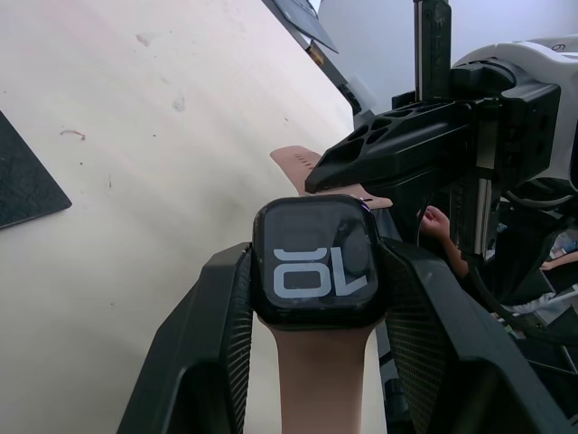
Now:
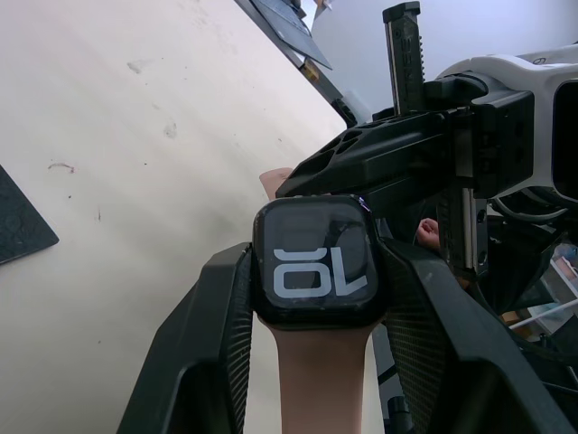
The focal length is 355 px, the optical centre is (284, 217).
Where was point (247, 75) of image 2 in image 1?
[255, 54]
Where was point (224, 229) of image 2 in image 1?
[230, 204]
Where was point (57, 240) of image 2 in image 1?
[70, 204]
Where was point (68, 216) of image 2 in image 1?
[79, 182]
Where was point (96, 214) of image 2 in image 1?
[106, 182]
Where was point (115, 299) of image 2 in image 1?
[125, 265]
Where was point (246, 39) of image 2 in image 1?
[253, 17]
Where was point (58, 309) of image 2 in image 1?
[70, 271]
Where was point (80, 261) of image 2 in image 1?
[92, 227]
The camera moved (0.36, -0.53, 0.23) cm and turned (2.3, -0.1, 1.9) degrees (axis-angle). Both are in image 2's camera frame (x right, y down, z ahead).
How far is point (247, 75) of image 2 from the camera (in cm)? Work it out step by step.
In image 1: (255, 54)
Lens distortion: small
Without the rotation = (255, 54) rotated by (-2.3, 0.1, -1.9) degrees = (251, 72)
Disparity in x = 251 - 247 = 4 px, too small to triangulate
Depth ≈ 39.7 cm
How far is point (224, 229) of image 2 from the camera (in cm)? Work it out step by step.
In image 1: (230, 204)
Lens distortion: small
Without the rotation = (230, 204) rotated by (-2.3, 0.1, -1.9) degrees = (230, 220)
Disparity in y = 220 - 229 = -9 px, too small to triangulate
Depth ≈ 20.9 cm
